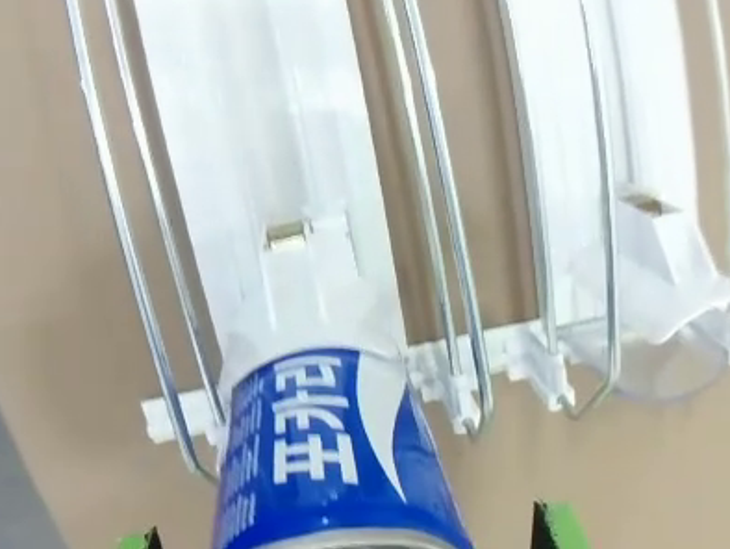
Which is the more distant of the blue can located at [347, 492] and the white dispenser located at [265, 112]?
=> the white dispenser
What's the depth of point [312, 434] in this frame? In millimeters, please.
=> 125 mm
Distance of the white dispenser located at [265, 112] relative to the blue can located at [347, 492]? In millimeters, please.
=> 138 mm
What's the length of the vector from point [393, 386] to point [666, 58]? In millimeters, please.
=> 159 mm
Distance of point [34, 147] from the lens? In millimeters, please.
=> 208 mm
